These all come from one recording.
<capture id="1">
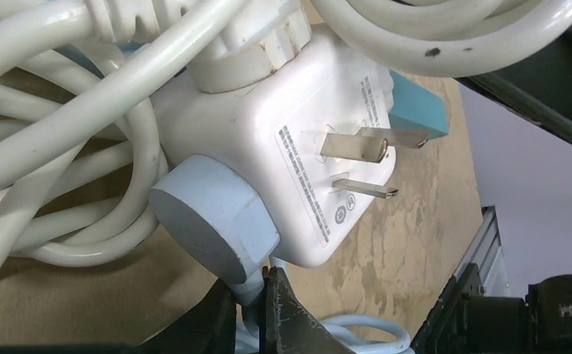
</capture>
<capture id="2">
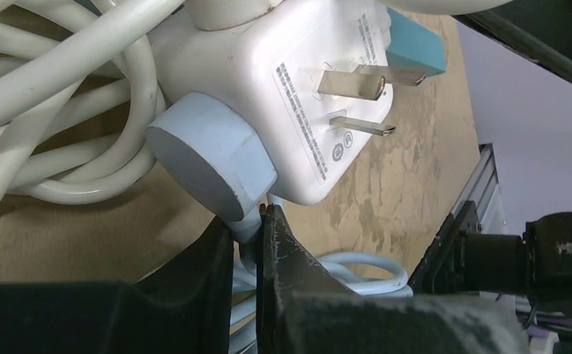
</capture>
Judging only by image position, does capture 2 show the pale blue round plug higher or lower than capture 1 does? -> higher
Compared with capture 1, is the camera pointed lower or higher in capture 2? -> lower
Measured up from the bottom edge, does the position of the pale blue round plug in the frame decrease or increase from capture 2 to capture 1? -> decrease
